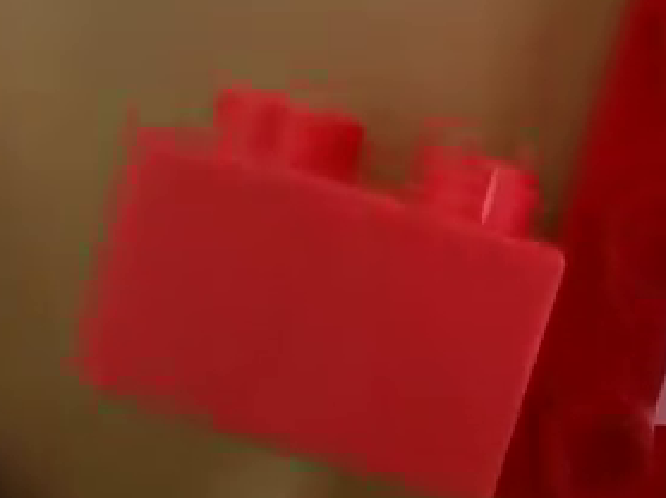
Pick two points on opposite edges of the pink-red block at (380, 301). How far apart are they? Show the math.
Real size ≈ 3.1 cm
Edges: (116, 222), (539, 349)
Apparent size = √((539 − 116)² + (349 − 222)²) = 442 px
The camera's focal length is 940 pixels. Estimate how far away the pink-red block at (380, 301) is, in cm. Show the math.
Distance from the camera = focal length × real size / apparent size = 940 × 3.1 / 442 = 6.6 cm
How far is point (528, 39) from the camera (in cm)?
9.4
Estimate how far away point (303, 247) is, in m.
0.065
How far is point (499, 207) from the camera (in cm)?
6.7
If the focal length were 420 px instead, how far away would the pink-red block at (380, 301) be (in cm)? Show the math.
Distance from the camera = focal length × real size / apparent size = 420 × 3.1 / 442 = 2.9 cm
